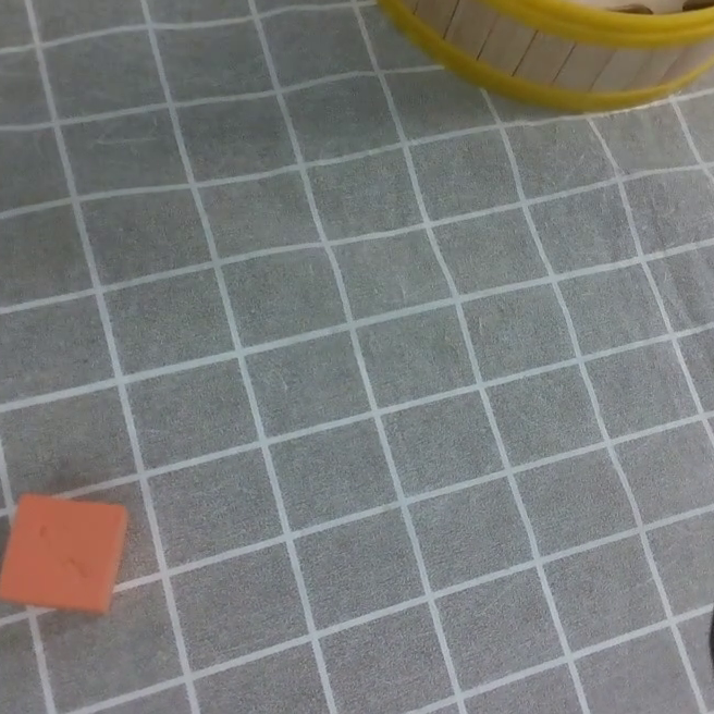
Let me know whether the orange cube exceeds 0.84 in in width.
Yes.
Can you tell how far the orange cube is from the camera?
From the look of it, the orange cube is 13.2 in from the camera.
